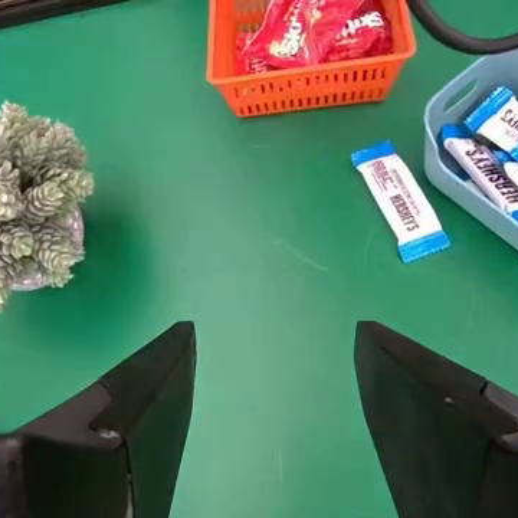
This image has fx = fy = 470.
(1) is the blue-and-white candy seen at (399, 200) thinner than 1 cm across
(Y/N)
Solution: N
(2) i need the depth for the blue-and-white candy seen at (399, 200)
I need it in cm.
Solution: The depth is 33.4 cm.
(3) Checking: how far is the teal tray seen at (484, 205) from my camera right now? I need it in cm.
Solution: The camera is 29.9 cm from the teal tray seen at (484, 205).
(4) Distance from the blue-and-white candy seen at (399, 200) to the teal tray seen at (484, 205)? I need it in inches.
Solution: ~2.2 in
